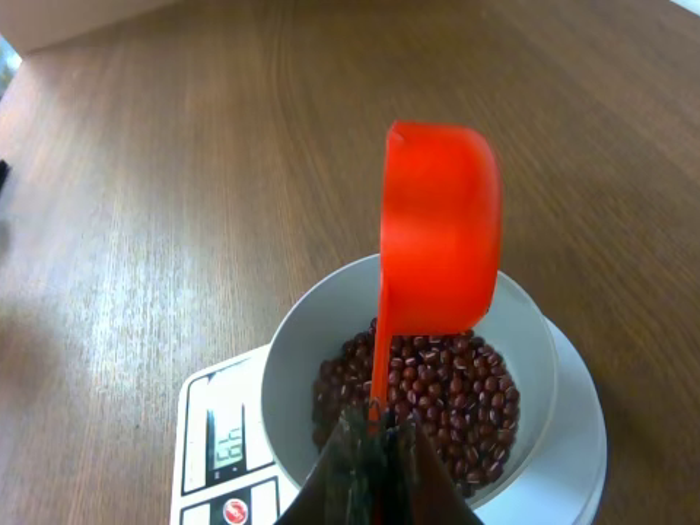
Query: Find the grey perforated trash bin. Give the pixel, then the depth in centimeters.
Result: I can't answer that: there isn't a grey perforated trash bin in the photo.
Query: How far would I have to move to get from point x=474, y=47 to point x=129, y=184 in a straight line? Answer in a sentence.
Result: My estimate is 38 cm.
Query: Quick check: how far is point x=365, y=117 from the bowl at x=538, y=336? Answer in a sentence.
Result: They're about 33 cm apart.
